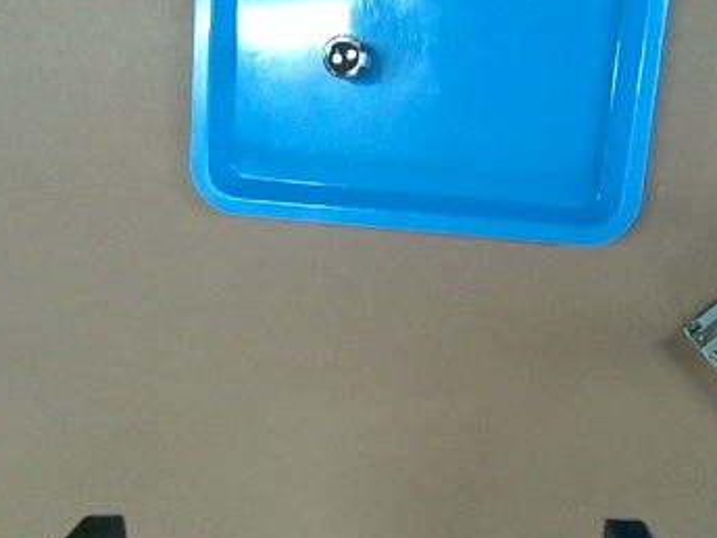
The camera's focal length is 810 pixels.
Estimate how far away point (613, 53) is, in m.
0.596
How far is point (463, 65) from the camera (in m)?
0.602
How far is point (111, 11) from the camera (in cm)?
60.0
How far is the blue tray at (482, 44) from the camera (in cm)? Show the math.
Real span ≈ 33.1 cm
Edge pixels: (196, 23), (659, 58)
Span in the image = √((659 - 196)² + (58 - 23)²) = 464 px
Distance = focal length × real span / span in the image = 810 × 33.1 / 464 = 57.8 cm
